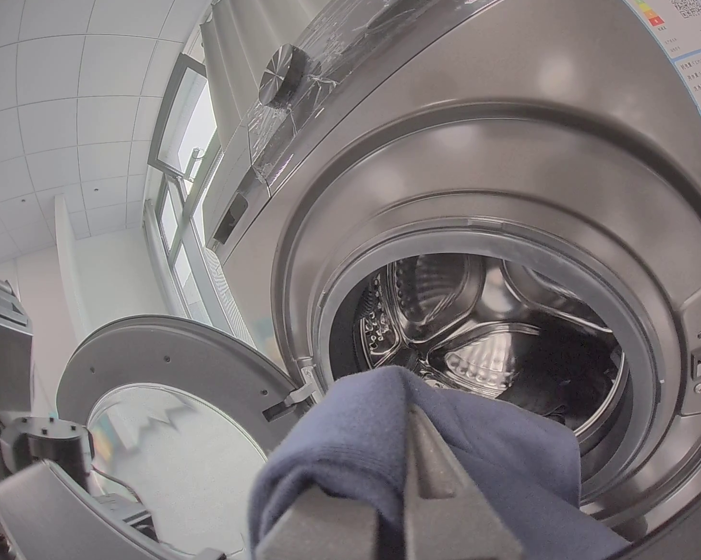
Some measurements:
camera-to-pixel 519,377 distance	362 mm
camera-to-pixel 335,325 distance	256 mm
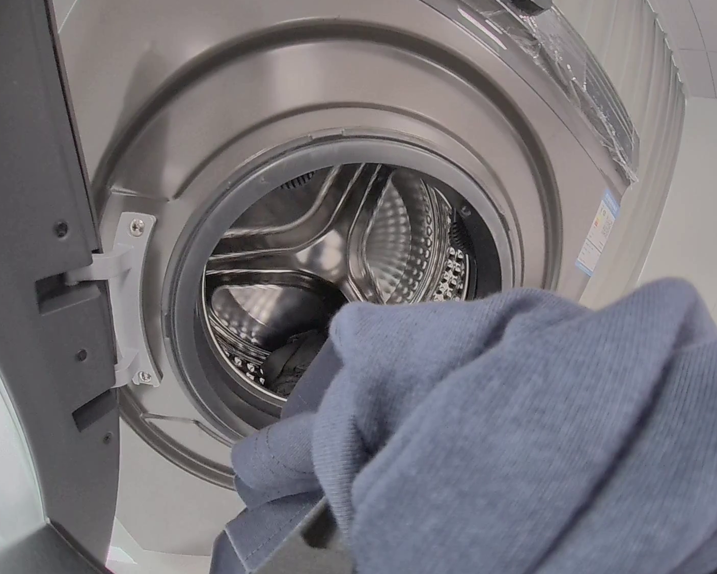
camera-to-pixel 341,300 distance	532 mm
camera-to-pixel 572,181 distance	211 mm
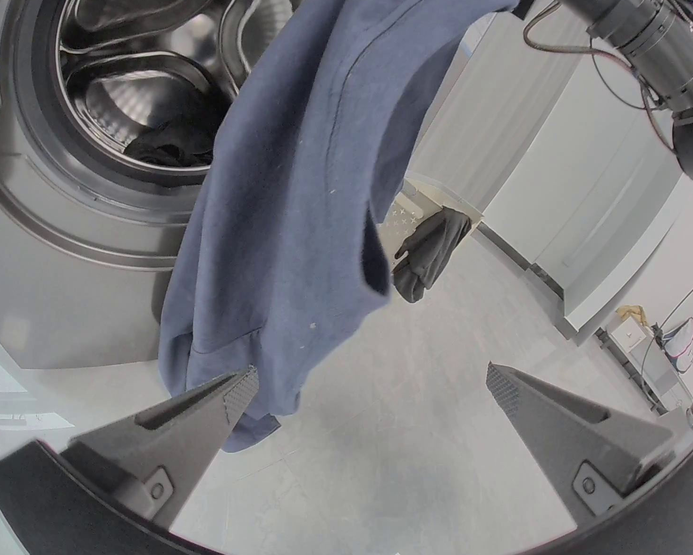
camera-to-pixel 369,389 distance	526 mm
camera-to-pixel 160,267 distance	246 mm
